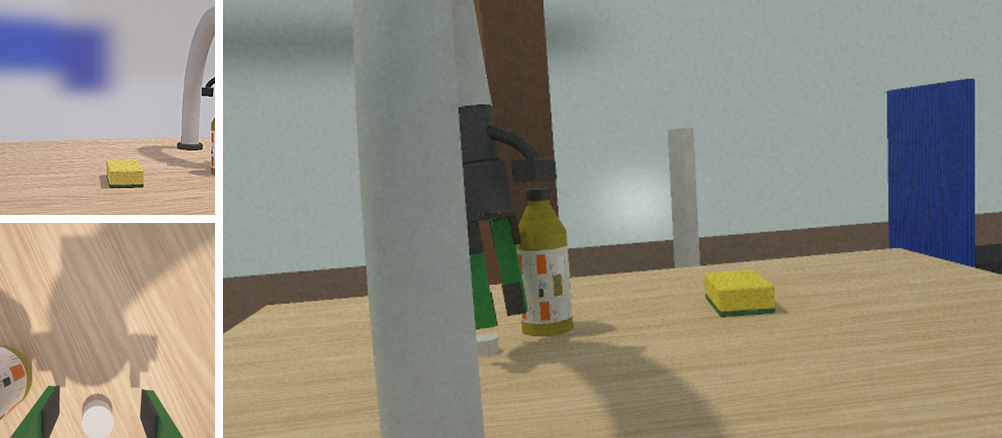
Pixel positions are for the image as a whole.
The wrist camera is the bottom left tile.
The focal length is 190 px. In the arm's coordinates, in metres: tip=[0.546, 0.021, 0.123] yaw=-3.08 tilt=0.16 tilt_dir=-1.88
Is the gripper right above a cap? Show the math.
Cap: at (97, 419)
Where the gripper would land: (98, 388)
Offset right in the image ≈ -0.001 m
Offset up in the image ≈ -0.022 m
Image right, in the arm's axes = (cos(yaw), sin(yaw)) = (cos(-3.08), sin(-3.08)) = (-0.998, -0.062)
Image up, in the arm's axes = (-sin(yaw), cos(yaw)) = (0.062, -0.998)
Move = offset right × image right + offset up × image up = -0.001 × (-0.998, -0.062) + (-0.022) × (0.062, -0.998) = (0.000, 0.022) m
Goal = tip + move = (0.546, 0.021) + (0.000, 0.022) = (0.546, 0.043) m
Length of the move = √(0.000² + 0.022²) = 0.022 m
Lined up (within 0.02 m)? 0.022 ≥ 0.02, so no
